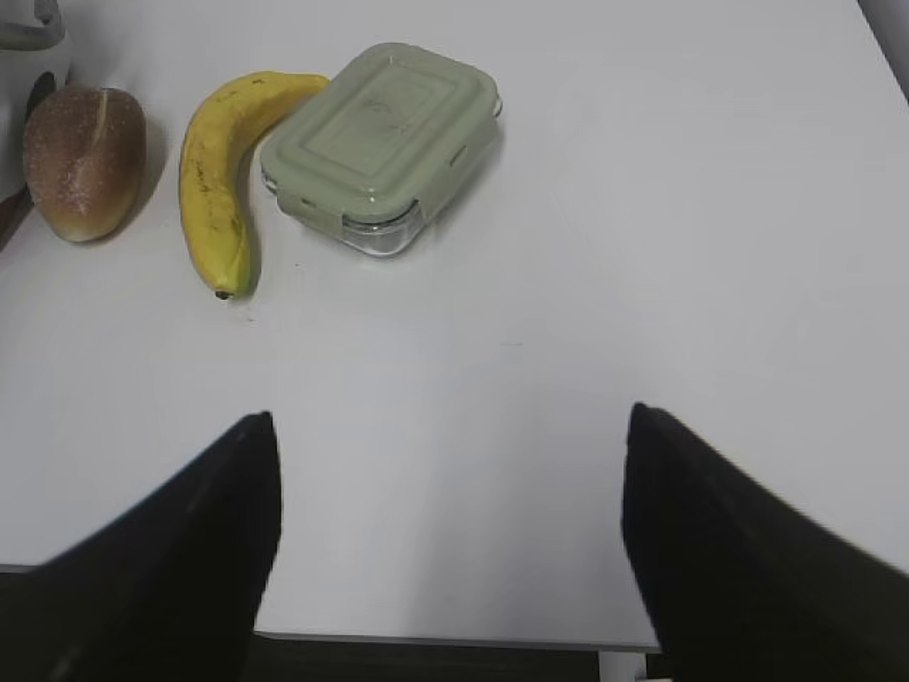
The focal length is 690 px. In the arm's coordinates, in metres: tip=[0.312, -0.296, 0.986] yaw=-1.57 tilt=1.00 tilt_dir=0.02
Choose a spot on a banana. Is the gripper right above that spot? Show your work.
Banana: pixel (245, 107)
Where the gripper would land: (452, 648)
Gap right in the image ≈ -0.134 m
Gap up in the image ≈ 0.327 m
Image right, in the arm's axes = (cos(yaw), sin(yaw)) = (cos(-1.57), sin(-1.57)) = (0.001, -1.000)
Image up, in the arm's axes = (-sin(yaw), cos(yaw)) = (1.000, 0.001)
Move = gap right × image right + gap up × image up = -0.134 × (0.001, -1.000) + 0.327 × (1.000, 0.001) = (0.327, 0.134) m
Goal = tip + move = (0.312, -0.296) + (0.327, 0.134) = (0.639, -0.162) m
Distance to move = √(0.327² + 0.134²) = 0.353 m
Lined up (within 0.02 m)? 0.353 ≥ 0.02, so no
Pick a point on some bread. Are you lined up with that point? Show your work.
Bread: pixel (83, 159)
Where the gripper would land: (452, 648)
Gap right in the image ≈ -0.214 m
Gap up in the image ≈ 0.259 m
Image right, in the arm's axes = (cos(yaw), sin(yaw)) = (cos(-1.57), sin(-1.57)) = (0.001, -1.000)
Image up, in the arm's axes = (-sin(yaw), cos(yaw)) = (1.000, 0.001)
Move = gap right × image right + gap up × image up = -0.214 × (0.001, -1.000) + 0.259 × (1.000, 0.001) = (0.259, 0.214) m
Goal = tip + move = (0.312, -0.296) + (0.259, 0.214) = (0.571, -0.082) m
Distance to move = √(0.259² + 0.214²) = 0.336 m
Lined up (within 0.02 m)? 0.336 ≥ 0.02, so no
